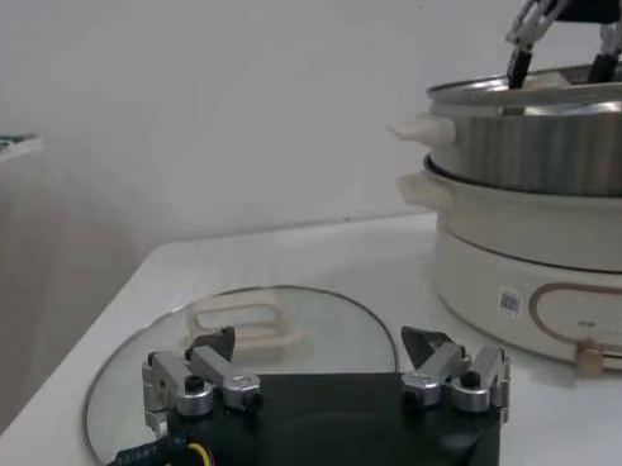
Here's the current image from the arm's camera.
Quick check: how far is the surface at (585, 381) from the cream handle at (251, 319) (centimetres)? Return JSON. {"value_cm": 27.5}
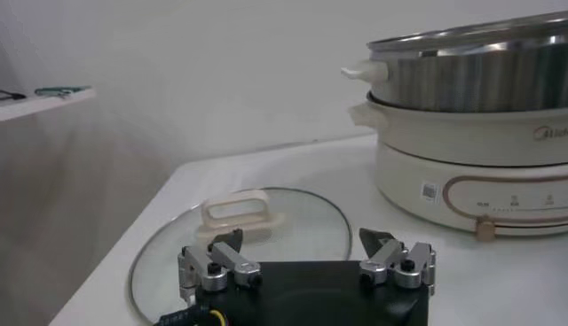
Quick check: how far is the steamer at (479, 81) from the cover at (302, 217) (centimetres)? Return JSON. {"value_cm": 26.8}
